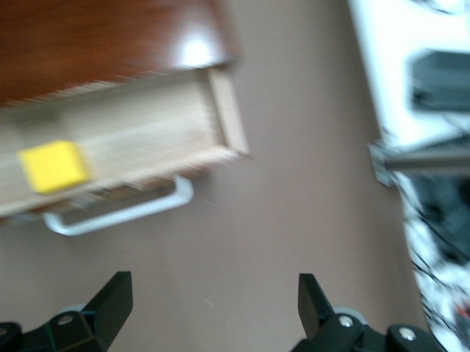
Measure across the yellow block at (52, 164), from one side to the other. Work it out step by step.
Real size ≈ 5.3 cm
Edge pixels: (46, 144), (61, 189)
Size in the image = √((61 − 46)² + (189 − 144)²) = 47 px
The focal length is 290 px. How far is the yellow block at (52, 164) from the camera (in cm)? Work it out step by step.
Distance = focal length × real size ÷ size in the image = 290 × 5.3 ÷ 47 = 32.7 cm
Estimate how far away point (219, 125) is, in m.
0.394
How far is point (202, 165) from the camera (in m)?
0.337
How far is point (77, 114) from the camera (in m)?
0.364
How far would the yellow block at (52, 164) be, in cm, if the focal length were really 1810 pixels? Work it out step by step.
Distance = focal length × real size ÷ size in the image = 1810 × 5.3 ÷ 47 = 204.1 cm
